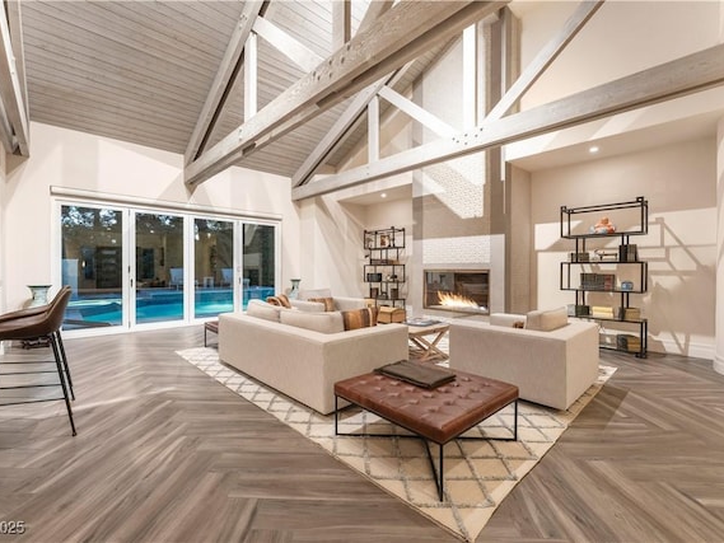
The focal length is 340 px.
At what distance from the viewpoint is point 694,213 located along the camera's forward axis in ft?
13.9

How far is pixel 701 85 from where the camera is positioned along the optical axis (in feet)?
8.41

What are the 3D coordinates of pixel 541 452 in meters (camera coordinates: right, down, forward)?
(1.08, 1.09, 2.06)

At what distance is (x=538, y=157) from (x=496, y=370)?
11.6 feet

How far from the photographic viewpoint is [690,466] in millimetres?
1925

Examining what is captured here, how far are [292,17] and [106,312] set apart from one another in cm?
534

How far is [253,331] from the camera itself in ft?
10.6

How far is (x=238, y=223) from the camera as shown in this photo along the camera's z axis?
692 centimetres

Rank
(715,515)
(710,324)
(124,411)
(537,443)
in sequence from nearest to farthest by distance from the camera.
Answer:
(715,515) → (537,443) → (124,411) → (710,324)

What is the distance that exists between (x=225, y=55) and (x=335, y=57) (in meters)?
3.04

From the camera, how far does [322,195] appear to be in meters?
7.31

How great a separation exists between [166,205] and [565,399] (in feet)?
20.6

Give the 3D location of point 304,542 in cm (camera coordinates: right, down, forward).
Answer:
(-24, 111, 140)

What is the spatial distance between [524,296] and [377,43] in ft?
14.9

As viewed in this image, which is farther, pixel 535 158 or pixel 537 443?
pixel 535 158

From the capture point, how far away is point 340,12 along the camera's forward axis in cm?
278

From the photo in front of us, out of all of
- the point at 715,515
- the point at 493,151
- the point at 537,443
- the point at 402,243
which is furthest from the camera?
the point at 402,243

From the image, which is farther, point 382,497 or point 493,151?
point 493,151

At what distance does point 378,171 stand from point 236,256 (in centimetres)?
356

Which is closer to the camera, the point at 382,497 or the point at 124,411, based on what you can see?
the point at 382,497

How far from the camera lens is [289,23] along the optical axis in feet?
15.9

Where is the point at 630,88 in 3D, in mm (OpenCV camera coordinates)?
(2220, -1518, 2841)

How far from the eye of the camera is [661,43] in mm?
4043
